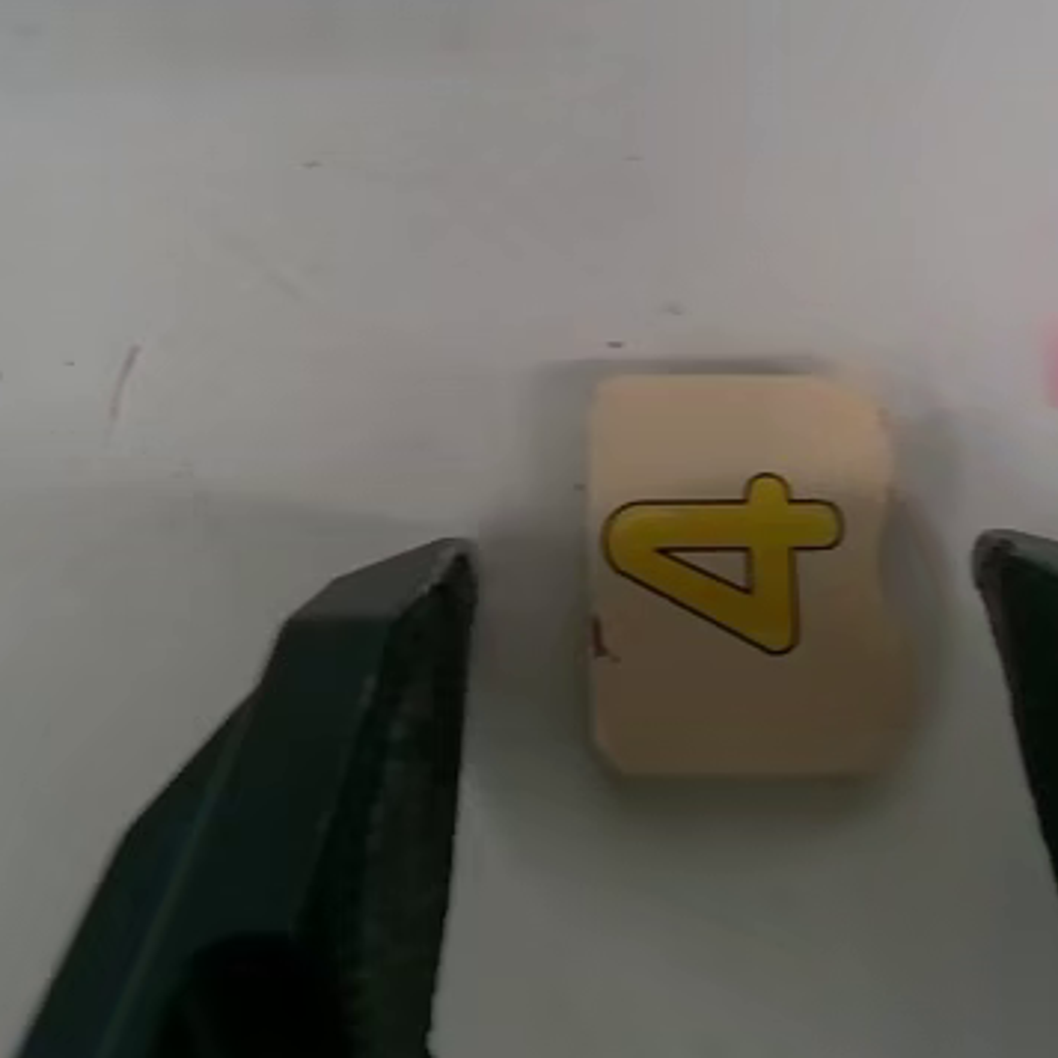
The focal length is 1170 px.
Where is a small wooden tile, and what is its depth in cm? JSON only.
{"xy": [744, 640], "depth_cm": 10.1}
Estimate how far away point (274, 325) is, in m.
0.112
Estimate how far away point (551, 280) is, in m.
0.114
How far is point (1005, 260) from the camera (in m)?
0.117
